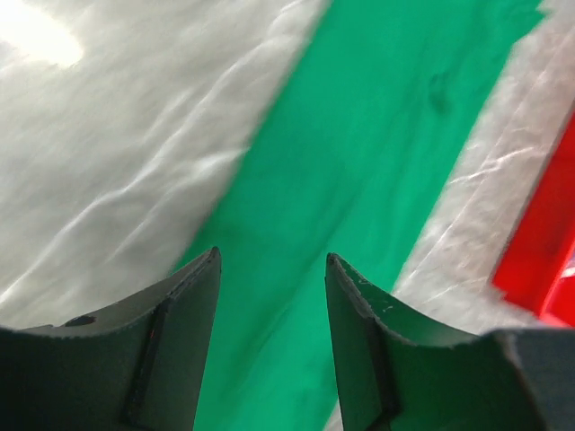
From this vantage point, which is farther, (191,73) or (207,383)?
(207,383)

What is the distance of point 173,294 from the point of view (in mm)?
95

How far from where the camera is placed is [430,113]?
32.6 centimetres

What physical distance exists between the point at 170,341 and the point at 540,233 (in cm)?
53.6

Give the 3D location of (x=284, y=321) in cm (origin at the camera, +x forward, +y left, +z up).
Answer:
(30.1, 0.2, -8.9)

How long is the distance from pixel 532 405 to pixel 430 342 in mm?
32

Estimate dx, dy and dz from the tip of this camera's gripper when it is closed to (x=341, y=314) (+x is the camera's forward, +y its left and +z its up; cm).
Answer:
(-4.1, -2.3, -1.2)

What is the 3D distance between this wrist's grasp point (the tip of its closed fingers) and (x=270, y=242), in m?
0.120

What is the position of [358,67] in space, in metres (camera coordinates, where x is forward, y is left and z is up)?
(0.269, -0.055, 0.115)

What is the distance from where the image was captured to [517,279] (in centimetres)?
47.4

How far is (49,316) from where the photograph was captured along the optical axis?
20.4 cm

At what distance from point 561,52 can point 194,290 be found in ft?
1.819

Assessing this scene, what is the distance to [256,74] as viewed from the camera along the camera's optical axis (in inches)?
9.14

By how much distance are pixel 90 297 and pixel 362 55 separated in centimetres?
25.5

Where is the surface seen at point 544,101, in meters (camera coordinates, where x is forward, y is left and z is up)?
(0.452, -0.336, 0.152)

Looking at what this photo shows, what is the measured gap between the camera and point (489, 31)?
13.39 inches

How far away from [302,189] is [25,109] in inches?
6.93

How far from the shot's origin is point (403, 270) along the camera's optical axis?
38.3 cm

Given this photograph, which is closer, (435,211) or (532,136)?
(435,211)

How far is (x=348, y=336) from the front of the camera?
0.097 metres

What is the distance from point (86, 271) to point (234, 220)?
0.318ft

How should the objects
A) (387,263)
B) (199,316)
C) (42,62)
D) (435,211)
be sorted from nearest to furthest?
(199,316) → (42,62) → (387,263) → (435,211)

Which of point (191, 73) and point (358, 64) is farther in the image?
point (358, 64)

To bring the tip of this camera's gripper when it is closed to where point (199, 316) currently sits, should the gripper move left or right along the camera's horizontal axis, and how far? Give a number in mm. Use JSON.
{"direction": "left", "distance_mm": 23}

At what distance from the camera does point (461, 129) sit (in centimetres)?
35.6

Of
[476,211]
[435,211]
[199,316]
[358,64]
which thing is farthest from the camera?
[476,211]

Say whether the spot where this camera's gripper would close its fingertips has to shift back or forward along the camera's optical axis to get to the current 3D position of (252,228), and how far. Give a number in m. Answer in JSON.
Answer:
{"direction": "forward", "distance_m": 0.109}
